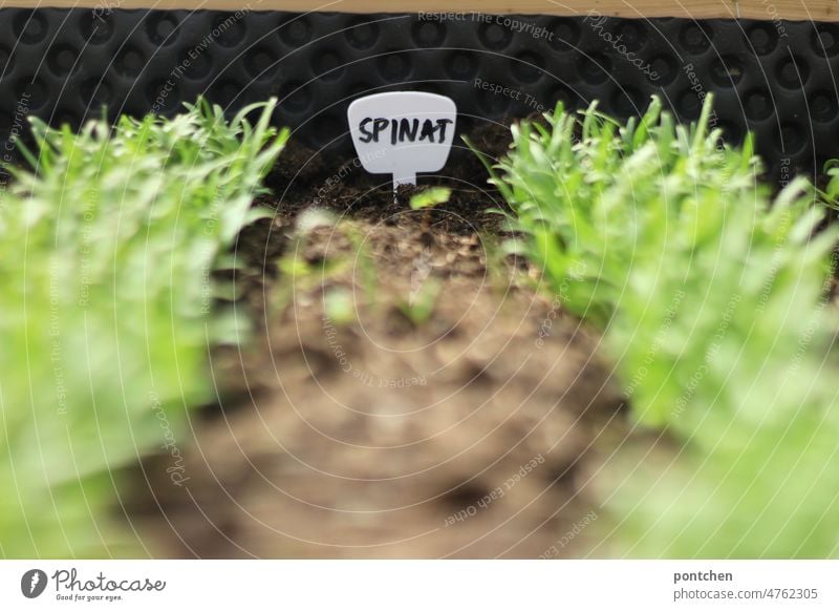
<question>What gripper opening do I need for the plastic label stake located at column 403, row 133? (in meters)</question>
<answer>About 0.057 meters across.</answer>
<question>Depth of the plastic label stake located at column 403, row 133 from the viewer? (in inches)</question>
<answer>26.0 inches, roughly.</answer>
